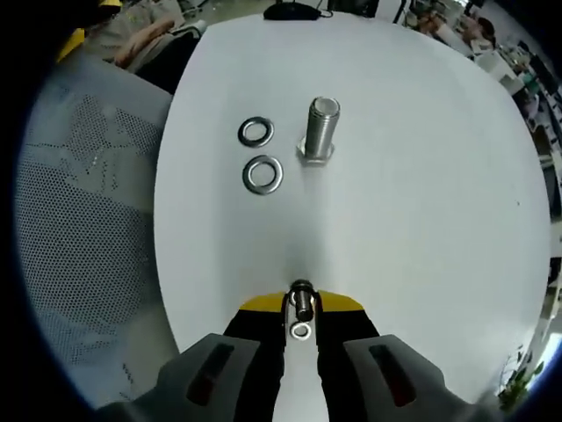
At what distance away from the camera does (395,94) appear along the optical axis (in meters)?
0.186

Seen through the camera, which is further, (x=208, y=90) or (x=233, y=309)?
(x=208, y=90)

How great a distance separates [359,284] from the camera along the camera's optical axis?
0.152 m

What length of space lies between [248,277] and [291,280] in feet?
0.123

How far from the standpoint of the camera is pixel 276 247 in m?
0.156

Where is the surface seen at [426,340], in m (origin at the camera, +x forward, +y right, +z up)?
(0.140, 0.160, -0.156)

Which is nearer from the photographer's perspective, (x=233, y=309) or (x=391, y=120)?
(x=233, y=309)

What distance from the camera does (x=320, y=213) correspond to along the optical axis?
0.529ft

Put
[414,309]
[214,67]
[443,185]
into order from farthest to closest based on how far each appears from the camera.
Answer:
[214,67]
[443,185]
[414,309]

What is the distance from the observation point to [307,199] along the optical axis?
16.3 cm

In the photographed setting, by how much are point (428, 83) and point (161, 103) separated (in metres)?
0.425

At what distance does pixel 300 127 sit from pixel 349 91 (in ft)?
0.279

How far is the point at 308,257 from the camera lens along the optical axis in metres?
0.155

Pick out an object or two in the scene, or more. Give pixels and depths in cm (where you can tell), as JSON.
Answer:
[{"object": "larger silver hex-headed bolt", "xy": [320, 130], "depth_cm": 11.8}, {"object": "white round-edged tabletop", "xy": [421, 219], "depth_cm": 16.1}, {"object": "small dark threaded stud", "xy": [301, 300]}, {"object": "small silver steel washer", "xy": [300, 331], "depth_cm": 14.5}]

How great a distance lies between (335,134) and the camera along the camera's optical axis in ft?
0.568

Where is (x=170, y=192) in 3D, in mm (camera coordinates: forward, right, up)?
(163, -128, 21)

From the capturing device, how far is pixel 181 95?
0.606 feet

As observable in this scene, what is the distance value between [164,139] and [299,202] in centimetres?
18.1
